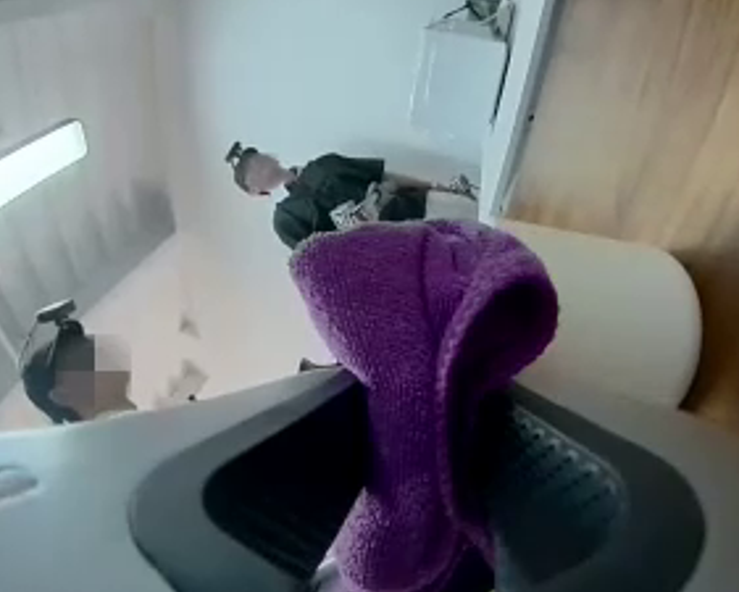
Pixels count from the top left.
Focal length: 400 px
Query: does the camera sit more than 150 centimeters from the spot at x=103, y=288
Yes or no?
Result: Yes
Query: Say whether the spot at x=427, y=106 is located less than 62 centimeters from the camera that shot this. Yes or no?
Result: No
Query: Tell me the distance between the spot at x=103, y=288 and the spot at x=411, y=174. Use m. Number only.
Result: 2.349
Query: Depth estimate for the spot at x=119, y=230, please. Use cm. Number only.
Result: 289.2
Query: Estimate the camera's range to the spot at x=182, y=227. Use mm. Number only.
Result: 3241
